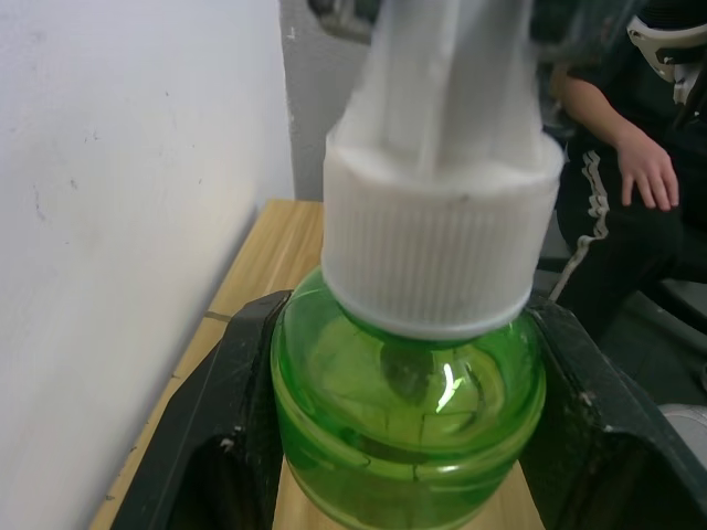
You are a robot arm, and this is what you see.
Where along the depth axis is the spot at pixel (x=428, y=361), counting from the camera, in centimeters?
5.9 cm

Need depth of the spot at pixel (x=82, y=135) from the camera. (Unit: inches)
10.7 in

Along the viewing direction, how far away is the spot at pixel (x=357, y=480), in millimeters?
62 mm

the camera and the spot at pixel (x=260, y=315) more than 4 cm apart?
Yes

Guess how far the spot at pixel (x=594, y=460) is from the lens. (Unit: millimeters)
58 mm

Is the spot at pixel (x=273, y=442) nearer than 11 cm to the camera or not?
Yes

